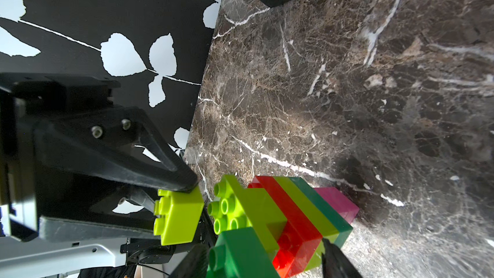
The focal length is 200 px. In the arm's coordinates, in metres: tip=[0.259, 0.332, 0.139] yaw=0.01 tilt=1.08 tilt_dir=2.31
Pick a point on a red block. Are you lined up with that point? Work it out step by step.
Red block: pixel (300, 237)
Spot straight below the gripper: (263, 251)
Offset right in the picture ≈ -0.005 m (measured parallel to the ground, though from here the point appears right of the landing spot)
Offset up in the picture ≈ 0.002 m
Picture right, in the arm's axes = (cos(yaw), sin(yaw)) = (cos(0.01), sin(0.01)) = (1.000, 0.010)
Picture up, in the arm's axes = (-sin(yaw), cos(yaw)) = (-0.010, 1.000)
Move = offset right × picture right + offset up × picture up = -0.005 × (1.000, 0.010) + 0.002 × (-0.010, 1.000) = (-0.005, 0.002) m
New position = tip + move = (0.259, 0.332) + (-0.005, 0.002) = (0.254, 0.334) m
Distance to move = √((-0.005)² + 0.002²) = 0.005 m
Lined up (within 0.02 m)? 0.005 < 0.02, so yes
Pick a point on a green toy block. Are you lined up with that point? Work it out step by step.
Green toy block: pixel (178, 208)
Spot straight below the gripper: (263, 251)
Offset right in the picture ≈ -0.046 m
Offset up in the picture ≈ 0.017 m
Picture right, in the arm's axes = (cos(yaw), sin(yaw)) = (cos(0.01), sin(0.01)) = (1.000, 0.010)
Picture up, in the arm's axes = (-sin(yaw), cos(yaw)) = (-0.010, 1.000)
Move = offset right × picture right + offset up × picture up = -0.046 × (1.000, 0.010) + 0.017 × (-0.010, 1.000) = (-0.046, 0.017) m
New position = tip + move = (0.259, 0.332) + (-0.046, 0.017) = (0.213, 0.349) m
Distance to move = √((-0.046)² + 0.017²) = 0.049 m
Lined up (within 0.02 m)? 0.049 ≥ 0.02, so no
